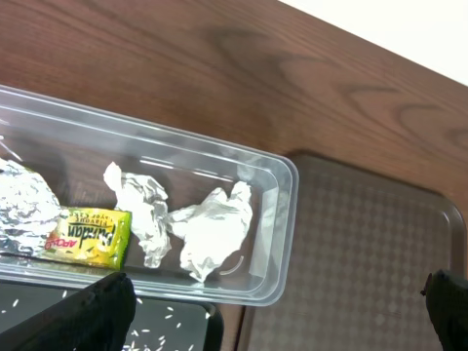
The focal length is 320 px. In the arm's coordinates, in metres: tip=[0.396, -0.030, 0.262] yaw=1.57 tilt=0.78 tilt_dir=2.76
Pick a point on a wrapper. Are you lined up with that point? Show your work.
Wrapper: pixel (85, 235)
Going straight down, the gripper lands at: (193, 265)
Error right in the picture ≈ -0.102 m
Error up in the picture ≈ 0.027 m
Picture right, in the arm's axes = (cos(yaw), sin(yaw)) = (cos(1.57), sin(1.57)) = (0.001, 1.000)
Picture up, in the arm's axes = (-sin(yaw), cos(yaw)) = (-1.000, 0.001)
Move = error right × picture right + error up × picture up = -0.102 × (0.001, 1.000) + 0.027 × (-1.000, 0.001) = (-0.027, -0.102) m
Goal = tip + move = (0.396, -0.030) + (-0.027, -0.102) = (0.369, -0.132) m
Length of the move = √((-0.027)² + (-0.102)²) = 0.106 m
Lined up (within 0.02 m)? 0.106 ≥ 0.02, so no
